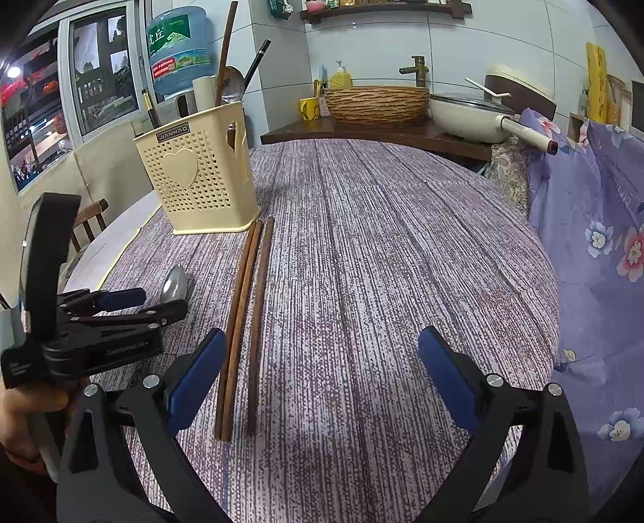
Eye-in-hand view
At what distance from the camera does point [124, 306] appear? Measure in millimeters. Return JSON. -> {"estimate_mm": 182}
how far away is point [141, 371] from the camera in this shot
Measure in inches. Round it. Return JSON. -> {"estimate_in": 6}
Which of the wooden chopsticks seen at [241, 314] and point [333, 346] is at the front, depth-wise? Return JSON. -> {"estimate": "point [333, 346]"}
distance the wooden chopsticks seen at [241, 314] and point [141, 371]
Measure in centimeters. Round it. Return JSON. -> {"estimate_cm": 11}
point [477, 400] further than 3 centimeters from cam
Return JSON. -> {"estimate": true}
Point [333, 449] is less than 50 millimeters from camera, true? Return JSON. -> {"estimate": false}
